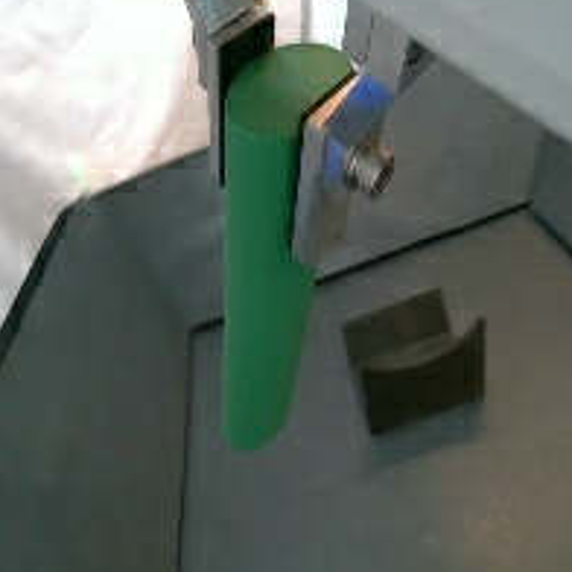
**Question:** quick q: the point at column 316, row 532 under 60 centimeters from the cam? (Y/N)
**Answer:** Y

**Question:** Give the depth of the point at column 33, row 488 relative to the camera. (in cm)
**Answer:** Approximately 38.3 centimeters.

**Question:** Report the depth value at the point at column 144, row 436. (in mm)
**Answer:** Roughly 498 millimeters from the viewpoint.

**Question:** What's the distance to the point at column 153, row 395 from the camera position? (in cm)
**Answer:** It's 54.5 centimeters away.

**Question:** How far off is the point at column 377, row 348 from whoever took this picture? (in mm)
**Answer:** About 546 millimeters.

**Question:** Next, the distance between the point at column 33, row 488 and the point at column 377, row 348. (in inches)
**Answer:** Close to 14.8 inches.

